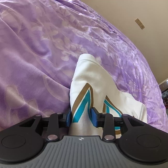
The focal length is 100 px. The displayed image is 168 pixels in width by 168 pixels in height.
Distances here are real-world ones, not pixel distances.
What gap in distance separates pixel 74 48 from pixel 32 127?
23.5 cm

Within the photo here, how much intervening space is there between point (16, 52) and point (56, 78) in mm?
86

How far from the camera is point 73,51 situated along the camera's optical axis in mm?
245

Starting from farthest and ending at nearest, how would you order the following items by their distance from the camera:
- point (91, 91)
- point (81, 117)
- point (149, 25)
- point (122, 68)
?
point (149, 25) > point (122, 68) > point (91, 91) > point (81, 117)

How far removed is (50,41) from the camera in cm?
19.9

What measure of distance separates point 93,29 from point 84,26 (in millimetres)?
58

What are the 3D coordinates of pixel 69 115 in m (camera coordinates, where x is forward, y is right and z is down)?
(0.115, -0.018, 0.039)

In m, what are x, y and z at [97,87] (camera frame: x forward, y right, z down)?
(0.191, 0.026, 0.006)

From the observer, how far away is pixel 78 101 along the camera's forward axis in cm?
13.9

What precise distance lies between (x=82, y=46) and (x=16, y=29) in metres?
0.196

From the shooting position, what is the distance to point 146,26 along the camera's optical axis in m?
1.389

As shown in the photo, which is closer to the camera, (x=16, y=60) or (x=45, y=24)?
(x=16, y=60)

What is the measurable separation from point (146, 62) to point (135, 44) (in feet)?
3.305

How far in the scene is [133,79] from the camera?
0.435 metres

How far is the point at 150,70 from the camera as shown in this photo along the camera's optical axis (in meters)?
0.969

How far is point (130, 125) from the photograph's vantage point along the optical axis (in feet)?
0.236

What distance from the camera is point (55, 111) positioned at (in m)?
0.129

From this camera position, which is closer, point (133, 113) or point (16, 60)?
point (16, 60)

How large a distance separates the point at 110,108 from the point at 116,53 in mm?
358

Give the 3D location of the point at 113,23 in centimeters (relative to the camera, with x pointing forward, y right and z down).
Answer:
(151.4, 56.4, -114.5)

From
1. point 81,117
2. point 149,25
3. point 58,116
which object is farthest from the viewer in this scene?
point 149,25

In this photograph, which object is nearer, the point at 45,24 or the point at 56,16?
the point at 45,24

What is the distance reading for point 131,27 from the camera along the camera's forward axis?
149.5cm
